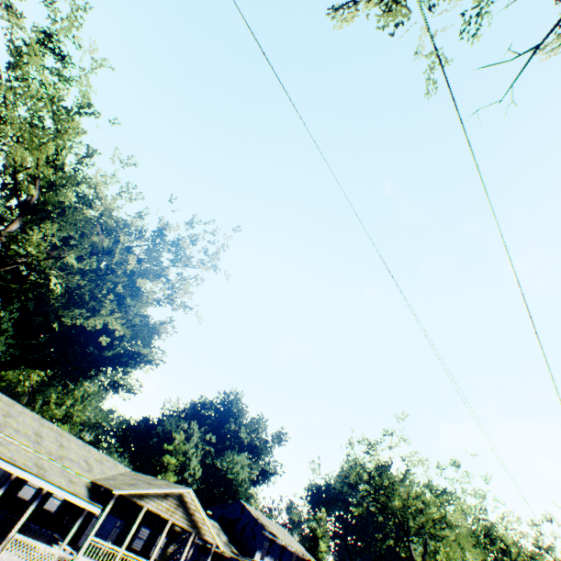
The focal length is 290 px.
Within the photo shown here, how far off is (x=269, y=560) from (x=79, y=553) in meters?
27.6

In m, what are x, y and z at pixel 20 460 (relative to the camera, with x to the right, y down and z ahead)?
(-15.71, 10.89, 17.37)

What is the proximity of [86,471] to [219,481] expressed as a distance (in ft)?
132

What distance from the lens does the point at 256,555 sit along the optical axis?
3459 centimetres

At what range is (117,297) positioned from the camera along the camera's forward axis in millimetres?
54274

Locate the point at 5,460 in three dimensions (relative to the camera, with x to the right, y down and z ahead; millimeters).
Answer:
(-15523, 10155, 16178)

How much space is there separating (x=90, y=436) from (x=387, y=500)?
7387 cm

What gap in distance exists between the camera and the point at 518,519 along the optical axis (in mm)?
46023

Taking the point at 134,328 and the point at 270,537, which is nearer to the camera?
the point at 270,537

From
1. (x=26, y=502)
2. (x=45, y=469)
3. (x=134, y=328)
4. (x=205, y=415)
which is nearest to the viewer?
(x=45, y=469)

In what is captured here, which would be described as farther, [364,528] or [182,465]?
[364,528]

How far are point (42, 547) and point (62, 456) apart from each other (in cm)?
613

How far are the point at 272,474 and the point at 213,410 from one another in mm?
18098

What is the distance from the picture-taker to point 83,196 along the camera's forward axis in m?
16.5

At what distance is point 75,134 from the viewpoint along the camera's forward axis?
47.4 feet

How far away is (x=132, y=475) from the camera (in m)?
26.3

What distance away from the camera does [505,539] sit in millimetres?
48882

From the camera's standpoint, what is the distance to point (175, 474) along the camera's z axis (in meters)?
48.3

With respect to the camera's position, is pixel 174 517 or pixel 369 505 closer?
pixel 174 517

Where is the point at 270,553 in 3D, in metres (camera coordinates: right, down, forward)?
(-1.28, 33.81, 36.05)

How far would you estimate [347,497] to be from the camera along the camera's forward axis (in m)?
78.4

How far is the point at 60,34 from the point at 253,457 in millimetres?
65017

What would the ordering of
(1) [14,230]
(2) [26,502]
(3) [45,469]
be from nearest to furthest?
(1) [14,230] < (3) [45,469] < (2) [26,502]
